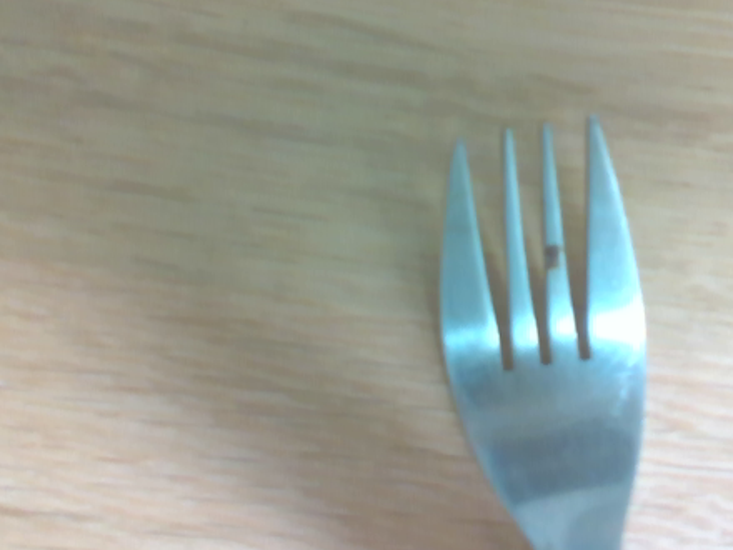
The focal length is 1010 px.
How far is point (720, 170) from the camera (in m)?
0.144
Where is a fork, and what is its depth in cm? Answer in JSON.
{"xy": [553, 422], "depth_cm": 14.1}
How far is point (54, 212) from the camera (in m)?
0.146
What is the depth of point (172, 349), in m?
0.147
